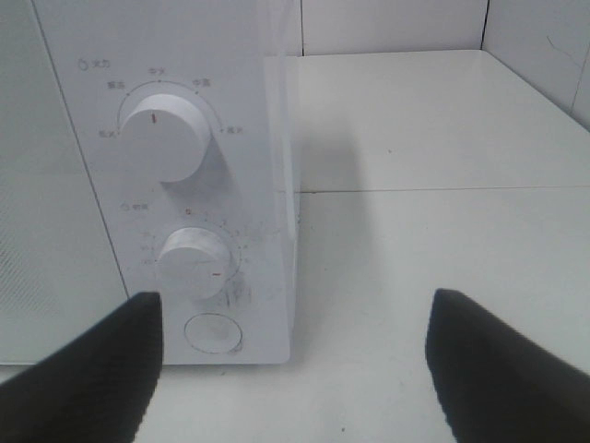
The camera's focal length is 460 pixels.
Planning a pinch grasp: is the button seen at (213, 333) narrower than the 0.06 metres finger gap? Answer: yes
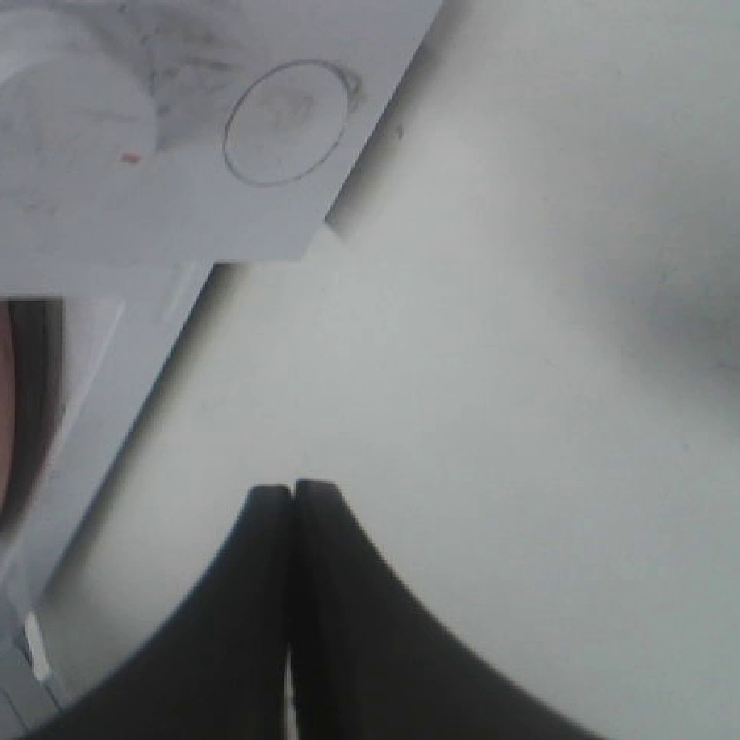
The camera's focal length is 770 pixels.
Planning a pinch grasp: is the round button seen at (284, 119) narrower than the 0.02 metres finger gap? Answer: no
